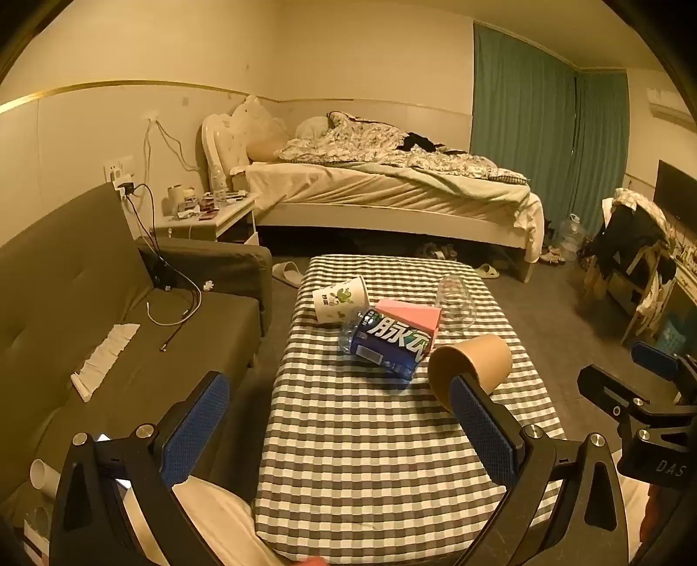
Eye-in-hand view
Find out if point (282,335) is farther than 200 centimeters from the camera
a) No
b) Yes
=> a)
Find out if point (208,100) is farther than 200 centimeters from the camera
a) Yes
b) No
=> b)
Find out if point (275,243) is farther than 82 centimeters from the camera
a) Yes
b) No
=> a)
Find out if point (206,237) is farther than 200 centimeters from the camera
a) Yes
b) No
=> b)
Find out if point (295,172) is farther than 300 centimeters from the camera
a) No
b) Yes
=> a)
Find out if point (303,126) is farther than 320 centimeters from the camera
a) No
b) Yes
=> a)
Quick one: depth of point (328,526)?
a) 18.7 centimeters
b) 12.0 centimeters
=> a)
